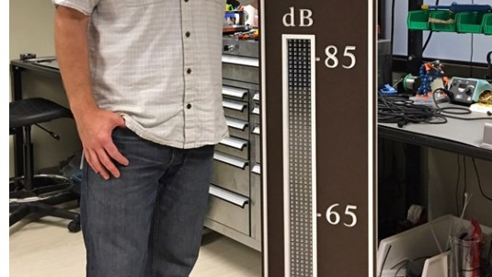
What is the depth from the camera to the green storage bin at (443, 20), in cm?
252.1
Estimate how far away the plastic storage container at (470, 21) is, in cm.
244.7
